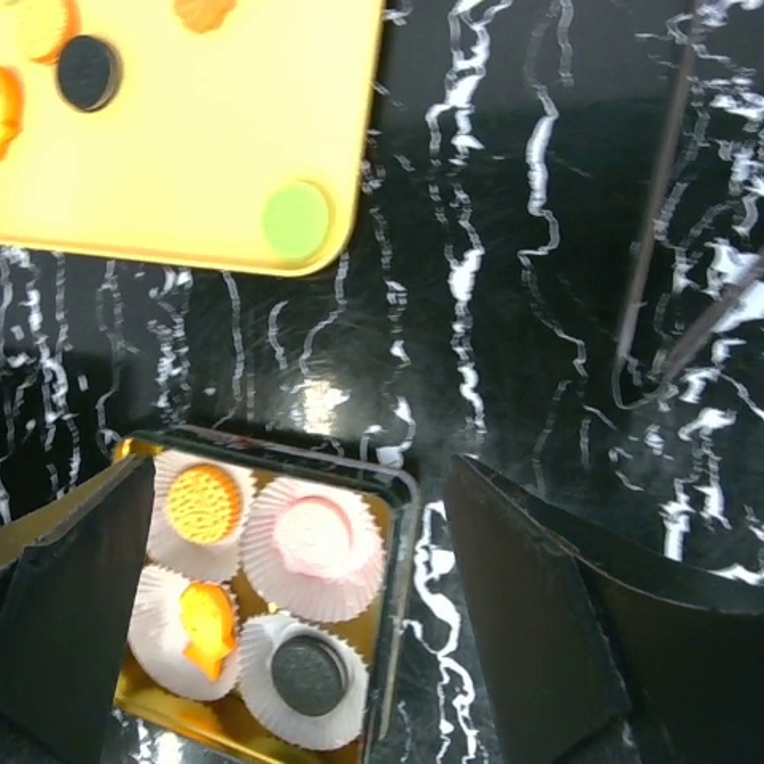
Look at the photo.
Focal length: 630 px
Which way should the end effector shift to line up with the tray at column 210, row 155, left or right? left
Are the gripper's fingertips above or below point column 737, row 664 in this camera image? above
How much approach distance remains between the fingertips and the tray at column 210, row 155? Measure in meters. 0.273
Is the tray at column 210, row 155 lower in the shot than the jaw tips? no
